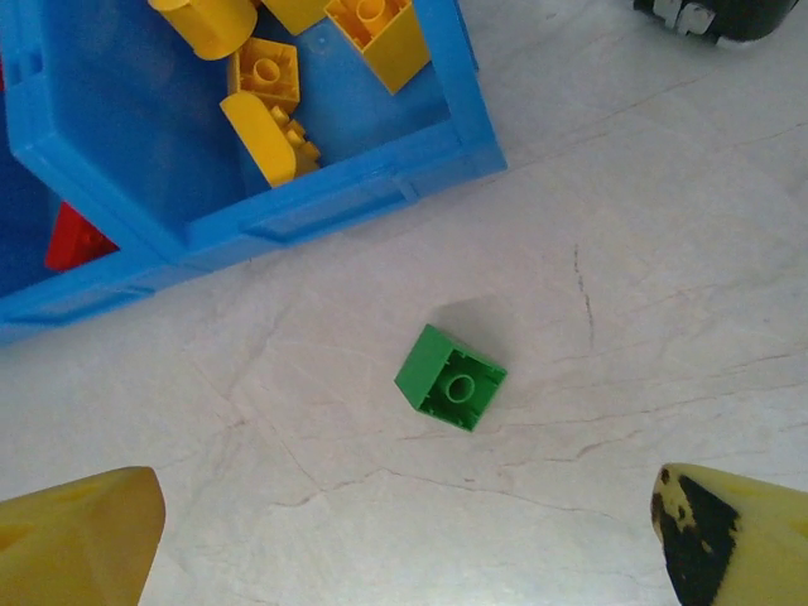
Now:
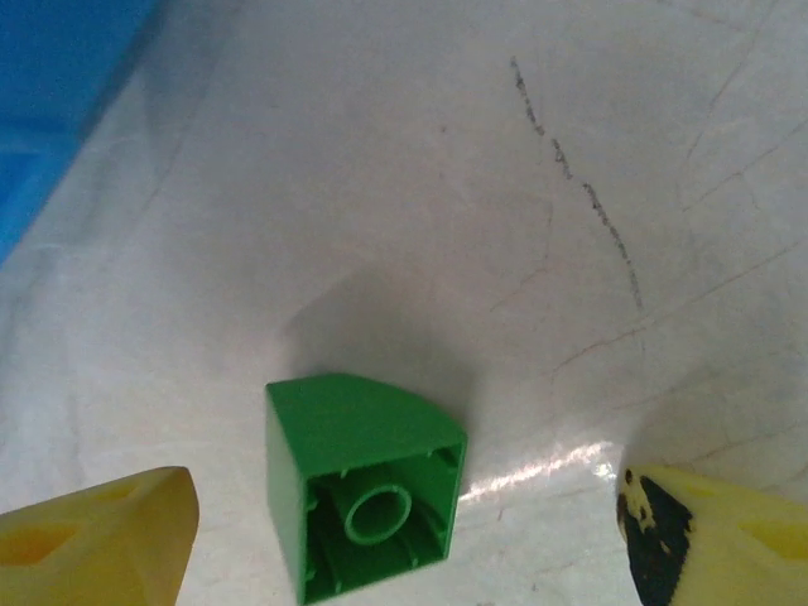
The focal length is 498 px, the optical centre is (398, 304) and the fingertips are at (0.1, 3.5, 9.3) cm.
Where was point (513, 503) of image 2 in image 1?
[507, 423]
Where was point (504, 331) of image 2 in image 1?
[534, 341]
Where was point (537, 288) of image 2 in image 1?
[555, 326]
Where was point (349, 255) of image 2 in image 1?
[484, 287]
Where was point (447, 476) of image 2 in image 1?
[491, 387]
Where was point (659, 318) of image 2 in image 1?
[597, 354]
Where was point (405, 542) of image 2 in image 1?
[460, 413]
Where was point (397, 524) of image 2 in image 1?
[464, 399]
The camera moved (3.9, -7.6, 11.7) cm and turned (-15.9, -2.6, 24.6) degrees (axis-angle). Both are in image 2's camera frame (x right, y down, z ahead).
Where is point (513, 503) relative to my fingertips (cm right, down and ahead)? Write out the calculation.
Same point in image 1: (507, 423)
Lens distortion: small
Without the rotation = (507, 423) rotated by (15.9, 2.6, -24.6) degrees = (539, 227)
Disparity in y = 227 − 503 = -276 px
Pixels from centre = 227 − 304 = -77 px
Depth = (focal length × move down − pixels from centre × move ahead) / disparity = (498 × (-7.6) − (-77) × 11.7) / (-276) = (-3784.8 − (-900.9)) / (-276) = -2883.9 / (-276) = 10.4 cm
Right of the camera = (x − centre x) × depth / focal length = (513 − 398) × 10.4 / 498 = 2.4 cm
Down from the camera = (y − centre y) × depth / focal length = (503 − 304) × 10.4 / 498 = 4.2 cm
Offset = (right, down, depth) − fingertips = (2.4, 4.2, 10.4) − (0.1, 3.5, 9.3) = (2.3, 0.7, 1.1) cm
Would the fingertips close on that exact spot? maybe
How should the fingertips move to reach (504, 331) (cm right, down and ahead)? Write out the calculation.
Same point in image 1: (534, 341)
Lens distortion: small
Without the rotation = (534, 341) rotated by (15.9, 2.6, -24.6) degrees = (536, 136)
Disparity in y = 136 − 331 = -195 px
Pixels from centre = 136 − 304 = -168 px
Depth = (focal length × move down − pixels from centre × move ahead) / disparity = (498 × (-7.6) − (-168) × 11.7) / (-195) = (-3784.8 − (-1965.6)) / (-195) = -1819.2 / (-195) = 9.3 cm
Right of the camera = (x − centre x) × depth / focal length = (504 − 398) × 9.3 / 498 = 2.0 cm
Down from the camera = (y − centre y) × depth / focal length = (331 − 304) × 9.3 / 498 = 0.5 cm
Offset = (right, down, depth) − fingertips = (2.0, 0.5, 9.3) − (0.1, 3.5, 9.3) = (1.9, -3.0, 0.0) cm
Would the fingertips close on that exact spot? no
